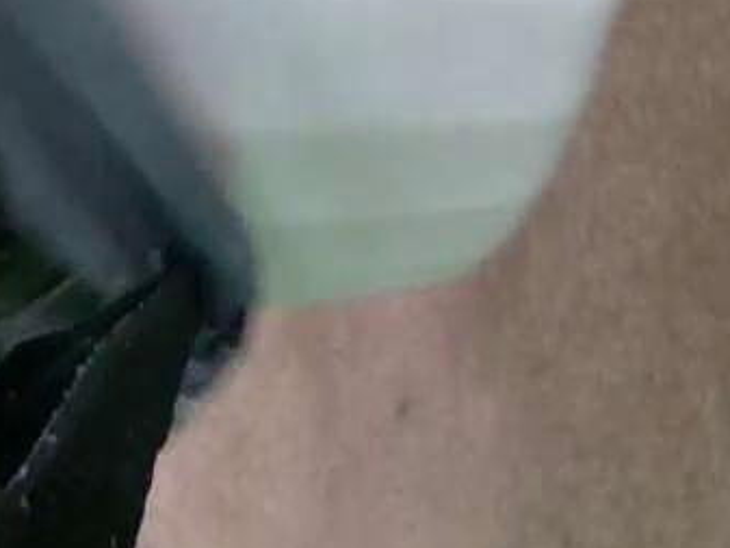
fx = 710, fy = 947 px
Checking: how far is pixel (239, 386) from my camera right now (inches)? 28.7 in.
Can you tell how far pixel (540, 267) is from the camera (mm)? 511 mm.
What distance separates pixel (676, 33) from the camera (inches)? 18.8 in.
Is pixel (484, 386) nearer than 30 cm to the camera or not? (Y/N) N.
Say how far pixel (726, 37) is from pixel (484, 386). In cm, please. 24.9 cm.
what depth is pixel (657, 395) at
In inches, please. 16.8 in.
